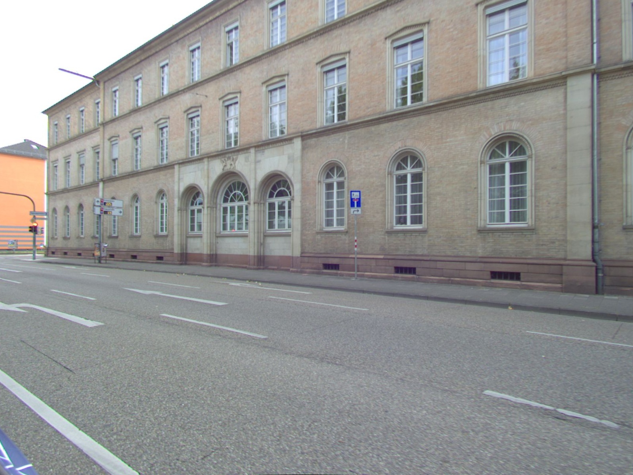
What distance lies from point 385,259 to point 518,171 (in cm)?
505

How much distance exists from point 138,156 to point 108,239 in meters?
6.48

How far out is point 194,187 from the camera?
21.8 m

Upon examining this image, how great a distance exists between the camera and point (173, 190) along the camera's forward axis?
2331 centimetres

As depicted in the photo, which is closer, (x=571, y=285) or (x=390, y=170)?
(x=571, y=285)

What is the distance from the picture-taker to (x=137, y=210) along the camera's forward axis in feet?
86.3

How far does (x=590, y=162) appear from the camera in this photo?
1074 cm

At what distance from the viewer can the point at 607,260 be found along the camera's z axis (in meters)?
10.8

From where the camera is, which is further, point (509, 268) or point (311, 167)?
point (311, 167)

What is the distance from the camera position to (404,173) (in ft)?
47.0

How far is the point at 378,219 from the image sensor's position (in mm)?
14709

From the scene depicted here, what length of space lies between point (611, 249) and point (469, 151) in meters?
4.68

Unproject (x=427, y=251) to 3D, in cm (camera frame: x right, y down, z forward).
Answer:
(376, 47, 1358)

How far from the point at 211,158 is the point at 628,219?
17.7 m

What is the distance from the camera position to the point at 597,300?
9.82 metres

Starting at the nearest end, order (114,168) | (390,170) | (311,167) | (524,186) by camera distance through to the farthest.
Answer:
1. (524,186)
2. (390,170)
3. (311,167)
4. (114,168)

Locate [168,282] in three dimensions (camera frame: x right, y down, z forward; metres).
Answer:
(-5.33, 1.58, 14.05)

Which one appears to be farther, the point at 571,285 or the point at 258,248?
the point at 258,248

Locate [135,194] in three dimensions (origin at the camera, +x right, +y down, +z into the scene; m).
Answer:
(-12.22, -2.78, 26.19)

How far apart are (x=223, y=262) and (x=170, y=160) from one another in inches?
295

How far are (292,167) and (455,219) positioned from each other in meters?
7.56

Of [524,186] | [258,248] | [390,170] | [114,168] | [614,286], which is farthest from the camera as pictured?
[114,168]

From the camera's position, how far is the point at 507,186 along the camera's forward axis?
40.2ft
